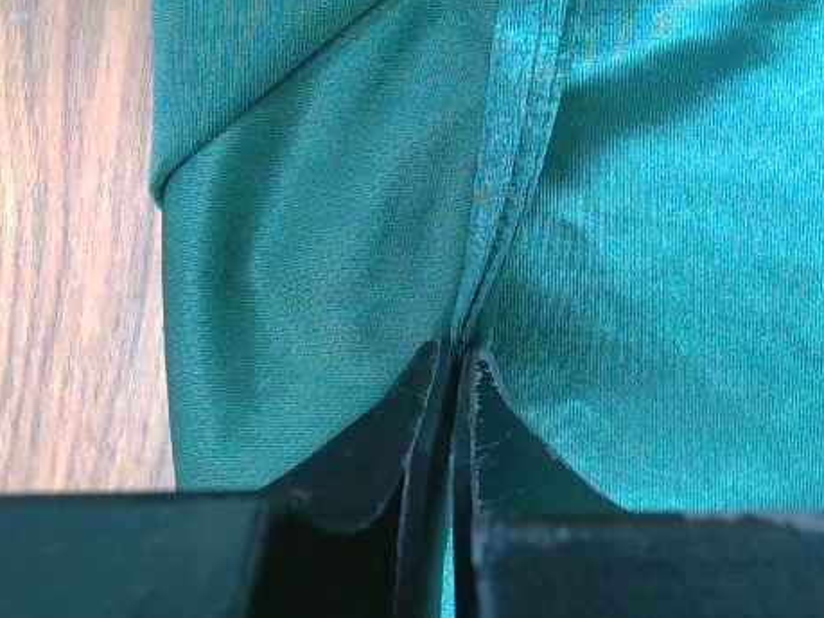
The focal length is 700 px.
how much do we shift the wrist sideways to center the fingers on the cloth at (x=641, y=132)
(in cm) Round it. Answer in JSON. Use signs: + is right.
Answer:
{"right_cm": 4}
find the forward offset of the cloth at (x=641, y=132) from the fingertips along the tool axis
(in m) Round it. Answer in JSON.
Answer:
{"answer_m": 0.03}
